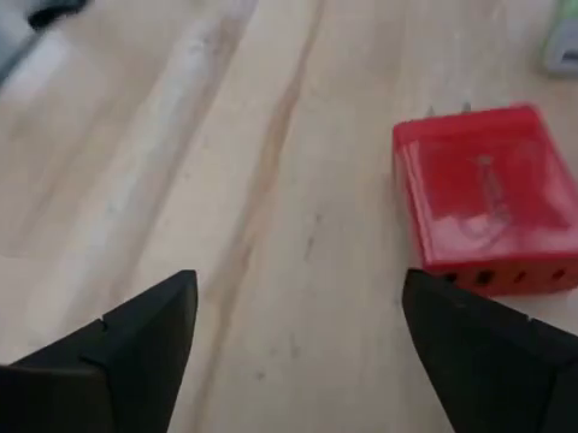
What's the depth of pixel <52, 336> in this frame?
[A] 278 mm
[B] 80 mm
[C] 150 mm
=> C
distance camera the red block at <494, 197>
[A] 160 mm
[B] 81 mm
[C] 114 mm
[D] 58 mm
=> C
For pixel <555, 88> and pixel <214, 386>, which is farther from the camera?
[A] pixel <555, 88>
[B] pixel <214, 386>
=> A
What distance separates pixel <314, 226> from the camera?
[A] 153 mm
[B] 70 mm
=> A
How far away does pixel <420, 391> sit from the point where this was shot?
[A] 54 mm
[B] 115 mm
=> B
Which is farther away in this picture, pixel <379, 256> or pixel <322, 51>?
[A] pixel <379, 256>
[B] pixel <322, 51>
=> B
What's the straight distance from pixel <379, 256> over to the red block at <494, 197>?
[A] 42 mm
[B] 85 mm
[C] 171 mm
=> A
